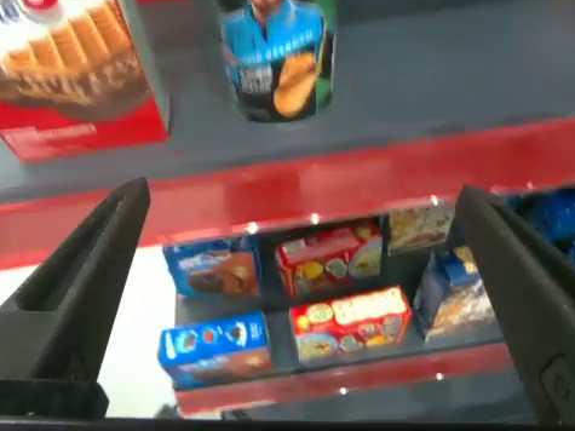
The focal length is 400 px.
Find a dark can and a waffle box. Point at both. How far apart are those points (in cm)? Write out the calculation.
Dark can: at (277, 27), depth ≈ 19.7 cm
Waffle box: at (51, 78), depth ≈ 20.5 cm
Difference in the image plane ≈ 12.0 cm
Depth difference = 20.5 − 19.7 = 0.8 cm
Total distance = √(difference in the image plane² + depth difference²) = √(12.0² + 0.8²) = 12.0 cm
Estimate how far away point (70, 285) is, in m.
0.09
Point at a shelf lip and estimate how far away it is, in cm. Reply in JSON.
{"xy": [546, 154], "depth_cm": 23.8}
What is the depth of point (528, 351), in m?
0.09
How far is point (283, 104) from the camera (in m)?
0.23
